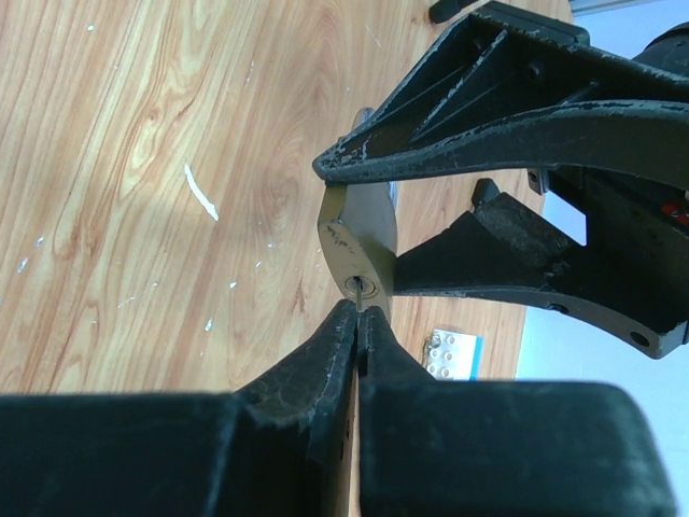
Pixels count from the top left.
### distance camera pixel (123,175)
8.6 inches

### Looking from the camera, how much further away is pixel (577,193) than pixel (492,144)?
2.3 inches

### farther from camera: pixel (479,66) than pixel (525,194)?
no

